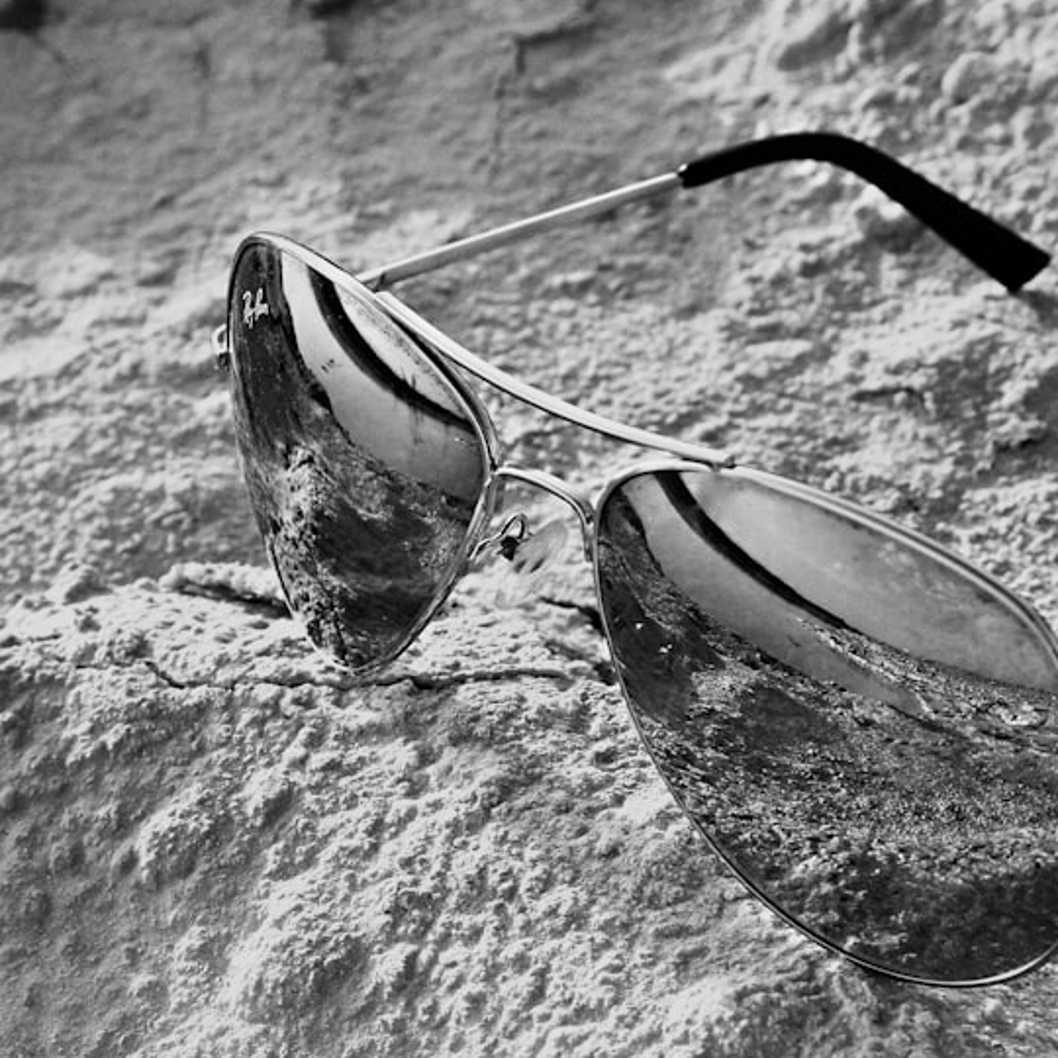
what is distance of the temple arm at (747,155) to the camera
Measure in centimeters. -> 42 centimeters.
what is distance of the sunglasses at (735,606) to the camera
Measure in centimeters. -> 32 centimeters.
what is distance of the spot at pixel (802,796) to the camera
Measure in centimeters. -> 32 centimeters.
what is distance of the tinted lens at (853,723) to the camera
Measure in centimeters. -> 32 centimeters.
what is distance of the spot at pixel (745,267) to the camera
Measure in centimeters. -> 42 centimeters.
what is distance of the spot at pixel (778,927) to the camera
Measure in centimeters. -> 32 centimeters.
